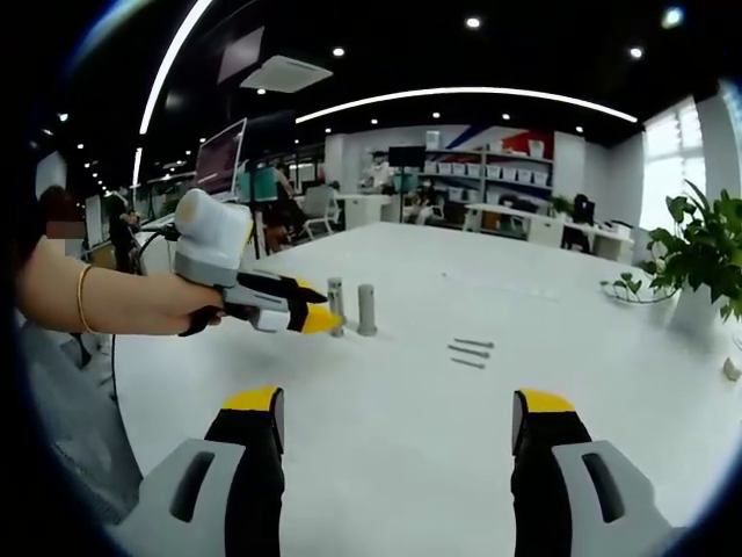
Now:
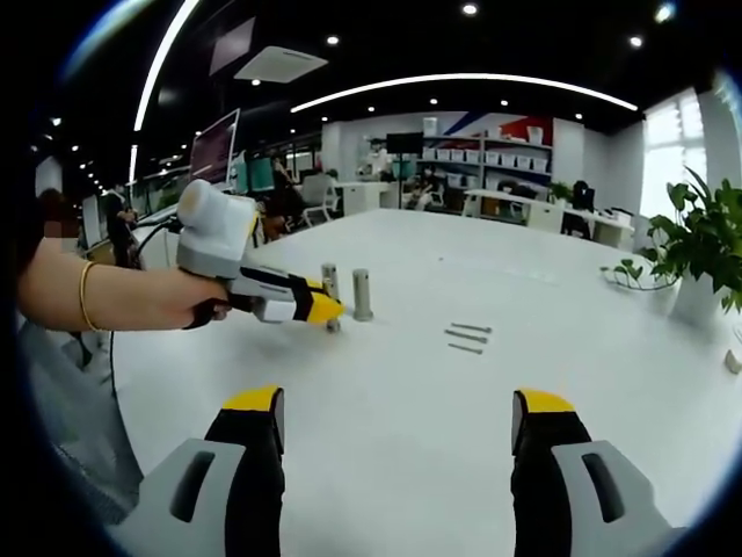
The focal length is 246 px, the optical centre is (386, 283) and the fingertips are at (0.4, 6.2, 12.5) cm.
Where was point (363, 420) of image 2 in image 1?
[365, 431]
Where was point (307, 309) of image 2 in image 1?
[302, 320]
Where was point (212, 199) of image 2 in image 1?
[209, 208]
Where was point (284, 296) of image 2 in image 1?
[278, 306]
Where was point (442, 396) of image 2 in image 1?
[444, 409]
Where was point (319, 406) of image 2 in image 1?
[320, 415]
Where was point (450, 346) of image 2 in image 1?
[453, 361]
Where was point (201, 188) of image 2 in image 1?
[198, 198]
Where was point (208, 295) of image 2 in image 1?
[205, 302]
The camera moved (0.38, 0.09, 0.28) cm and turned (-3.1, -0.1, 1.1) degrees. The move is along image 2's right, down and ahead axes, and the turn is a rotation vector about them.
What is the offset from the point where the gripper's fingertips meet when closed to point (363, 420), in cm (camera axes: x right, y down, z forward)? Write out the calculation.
In image 1: (365, 431)
Lens distortion: too large to triangulate
Depth by eye ≈ 17.6 cm
Right of the camera ≈ -1.9 cm
Down from the camera ≈ 11.1 cm
From the fingertips = (right, down, depth) - fingertips = (-1.9, 11.1, 17.6) - (0.4, 6.2, 12.5) = (-2.3, 4.9, 5.1) cm
Would the fingertips close on that exact spot? no
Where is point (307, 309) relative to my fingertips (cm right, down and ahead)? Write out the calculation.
In image 1: (302, 320)
Lens distortion: small
With the camera's turn undone = (302, 320) rotated by (3.1, 0.1, -1.1) degrees = (304, 308)
Shift in x = 304 - 307 = -3 px, too small to triangulate
Depth by eye ≈ 23.0 cm
Right of the camera ≈ -7.7 cm
Down from the camera ≈ 2.5 cm
From the fingertips = (right, down, depth) - fingertips = (-7.7, 2.5, 23.0) - (0.4, 6.2, 12.5) = (-8.1, -3.7, 10.5) cm
Would the fingertips close on that exact spot? no
